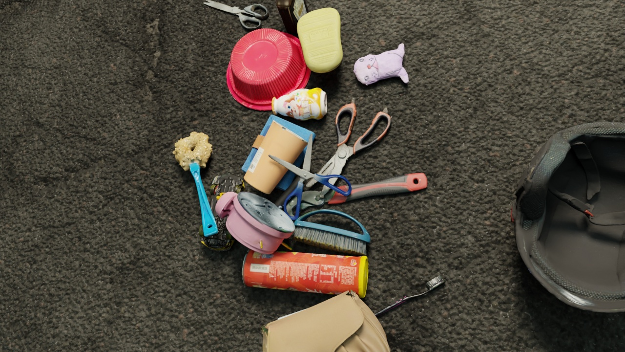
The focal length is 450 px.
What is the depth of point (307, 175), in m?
0.811
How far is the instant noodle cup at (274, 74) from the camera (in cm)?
94.8
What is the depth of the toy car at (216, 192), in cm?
87.4
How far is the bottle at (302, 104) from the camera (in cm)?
90.2
